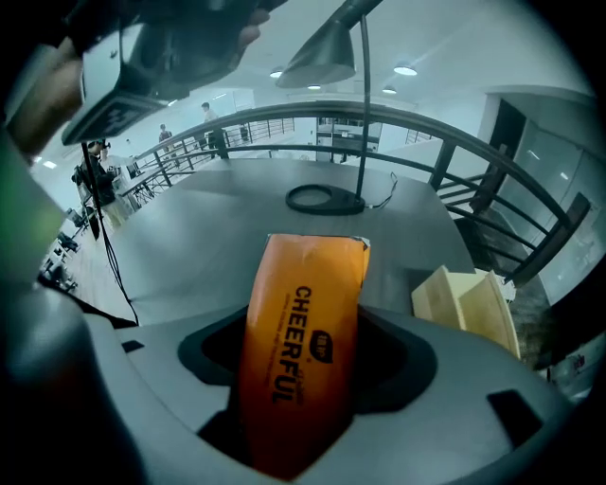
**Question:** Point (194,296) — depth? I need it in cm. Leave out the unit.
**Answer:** 19.2

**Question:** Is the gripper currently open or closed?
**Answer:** The gripper appears to be closed around an item.

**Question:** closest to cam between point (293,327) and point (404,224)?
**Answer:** point (293,327)

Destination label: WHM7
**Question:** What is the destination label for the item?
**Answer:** The destination label is WHM7.

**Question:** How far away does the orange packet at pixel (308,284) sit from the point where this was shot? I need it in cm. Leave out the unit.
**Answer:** 10.0

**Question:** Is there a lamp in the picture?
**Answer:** Yes, there is.

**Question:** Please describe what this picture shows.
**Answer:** A wide-angle view shows an orange package at the gripper above a grey table with a lamp and a pale open container, with railings and people in the background of a bright room.

